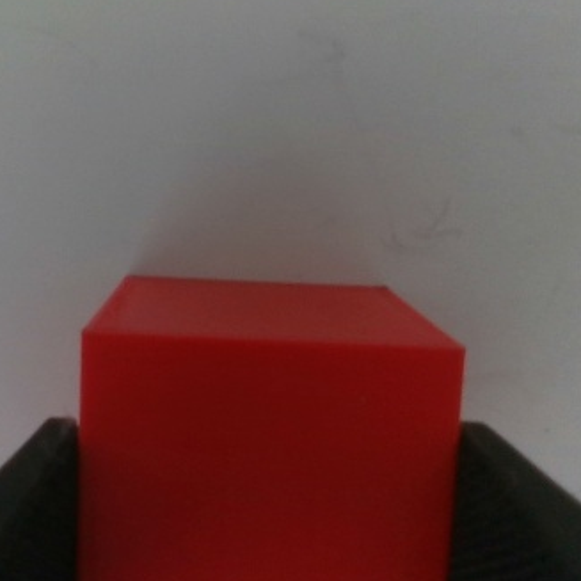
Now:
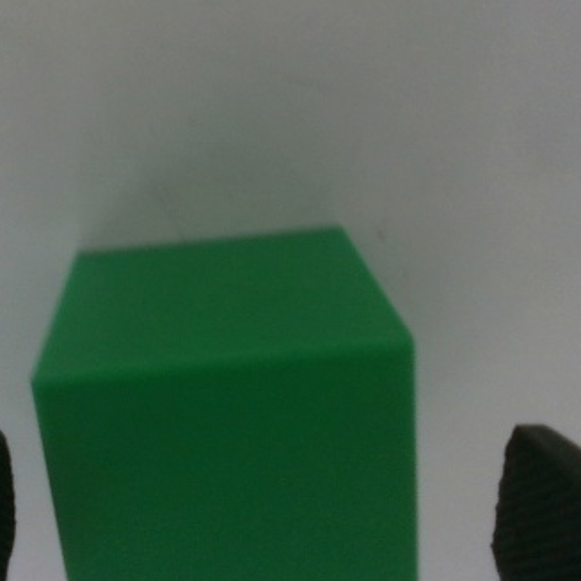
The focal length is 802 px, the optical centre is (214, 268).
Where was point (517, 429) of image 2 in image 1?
on the gripper
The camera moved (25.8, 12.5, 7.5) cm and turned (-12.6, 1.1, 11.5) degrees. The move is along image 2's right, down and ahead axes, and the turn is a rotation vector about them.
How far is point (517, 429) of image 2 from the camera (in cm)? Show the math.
In image 1: it moves with the camera, so can't triangulate
Depth by eye: about 11.6 cm
